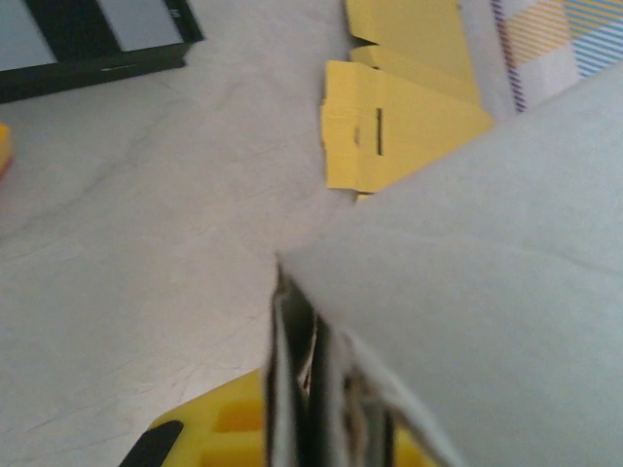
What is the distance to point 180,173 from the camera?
11.35 inches

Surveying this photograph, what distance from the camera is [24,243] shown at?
0.227 meters

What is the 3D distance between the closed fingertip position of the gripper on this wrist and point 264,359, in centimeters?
23.0

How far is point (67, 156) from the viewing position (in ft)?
0.805

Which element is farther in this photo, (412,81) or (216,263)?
(412,81)

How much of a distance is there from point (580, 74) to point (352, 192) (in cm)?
52.6

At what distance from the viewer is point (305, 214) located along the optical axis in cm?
35.2

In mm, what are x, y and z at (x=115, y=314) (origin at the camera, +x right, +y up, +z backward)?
(-126, -53, -251)

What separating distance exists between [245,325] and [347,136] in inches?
8.00

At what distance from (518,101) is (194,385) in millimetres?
736

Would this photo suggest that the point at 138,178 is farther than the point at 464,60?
No

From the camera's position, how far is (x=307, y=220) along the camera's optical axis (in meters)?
0.353

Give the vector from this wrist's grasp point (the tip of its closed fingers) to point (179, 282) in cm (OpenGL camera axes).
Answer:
(-9.3, 0.0, -18.5)

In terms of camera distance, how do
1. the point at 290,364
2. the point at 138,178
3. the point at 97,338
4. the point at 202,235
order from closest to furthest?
the point at 290,364 < the point at 97,338 < the point at 138,178 < the point at 202,235

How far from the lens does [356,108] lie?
0.379 meters

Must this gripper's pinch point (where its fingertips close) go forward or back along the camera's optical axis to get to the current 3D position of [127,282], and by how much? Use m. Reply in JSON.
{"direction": "forward", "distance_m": 0.164}

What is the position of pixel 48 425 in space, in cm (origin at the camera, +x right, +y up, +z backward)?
(-15.2, -11.2, -22.3)

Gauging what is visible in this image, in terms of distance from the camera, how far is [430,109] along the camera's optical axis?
0.450 metres

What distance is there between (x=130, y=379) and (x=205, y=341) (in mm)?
56

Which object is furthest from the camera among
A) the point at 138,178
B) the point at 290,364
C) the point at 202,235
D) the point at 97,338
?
the point at 202,235

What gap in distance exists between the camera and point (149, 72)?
0.280 m

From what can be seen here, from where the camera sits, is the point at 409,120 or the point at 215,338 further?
the point at 409,120

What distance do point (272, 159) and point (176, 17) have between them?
128mm

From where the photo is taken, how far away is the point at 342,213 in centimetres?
37.7

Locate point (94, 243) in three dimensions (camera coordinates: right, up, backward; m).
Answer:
(-0.138, -0.006, -0.249)

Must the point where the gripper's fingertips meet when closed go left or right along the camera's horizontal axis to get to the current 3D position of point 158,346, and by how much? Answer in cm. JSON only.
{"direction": "left", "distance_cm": 10.3}

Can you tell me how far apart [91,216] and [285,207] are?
154 millimetres
